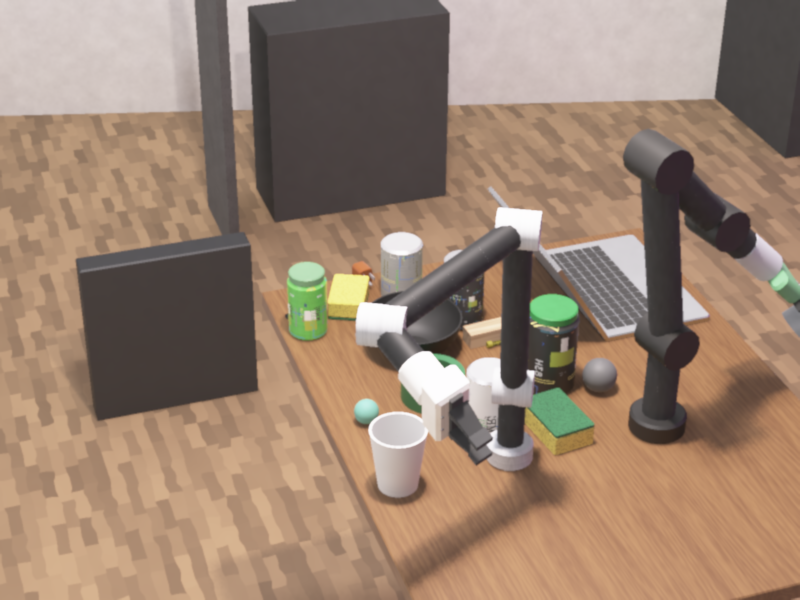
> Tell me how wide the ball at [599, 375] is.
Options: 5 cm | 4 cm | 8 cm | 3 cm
5 cm
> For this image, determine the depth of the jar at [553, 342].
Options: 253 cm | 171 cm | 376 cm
253 cm
